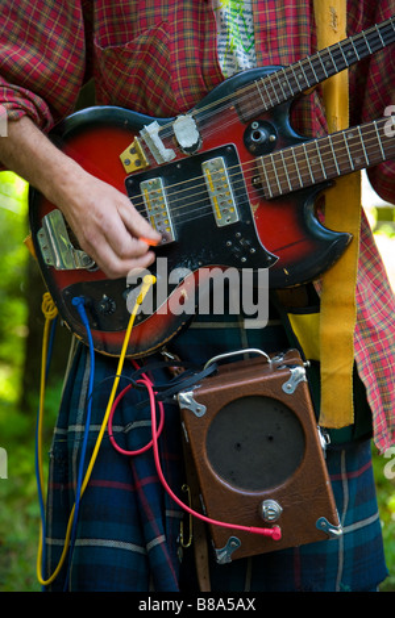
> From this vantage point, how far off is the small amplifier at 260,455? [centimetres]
Approximately 146.3cm.
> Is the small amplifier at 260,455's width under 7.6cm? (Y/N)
N.
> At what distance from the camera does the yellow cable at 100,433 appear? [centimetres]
Approximately 150.9cm.
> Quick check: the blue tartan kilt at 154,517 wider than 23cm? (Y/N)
Y.
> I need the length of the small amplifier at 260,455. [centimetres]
Approximately 26.4cm.
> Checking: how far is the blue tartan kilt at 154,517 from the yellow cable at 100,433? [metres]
Approximately 0.136m.
